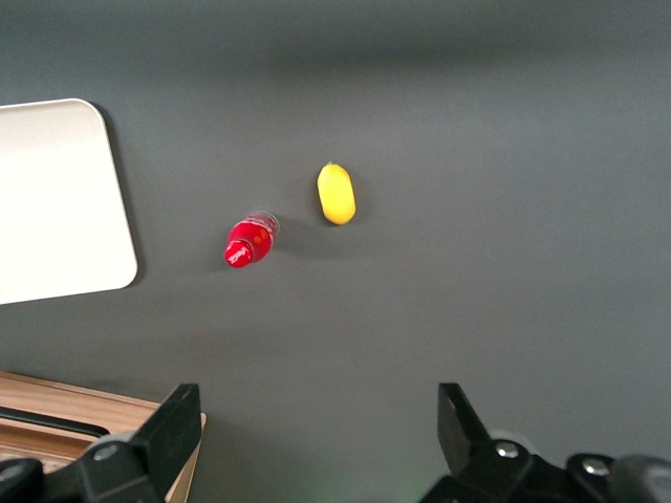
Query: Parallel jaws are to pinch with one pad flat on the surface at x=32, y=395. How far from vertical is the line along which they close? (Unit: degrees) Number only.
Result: 89
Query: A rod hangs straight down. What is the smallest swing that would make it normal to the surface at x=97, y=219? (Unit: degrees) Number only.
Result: 0
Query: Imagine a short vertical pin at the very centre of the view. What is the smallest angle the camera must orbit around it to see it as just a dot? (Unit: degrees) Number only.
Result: 12
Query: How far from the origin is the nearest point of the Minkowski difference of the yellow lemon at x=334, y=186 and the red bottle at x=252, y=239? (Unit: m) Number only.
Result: 0.06
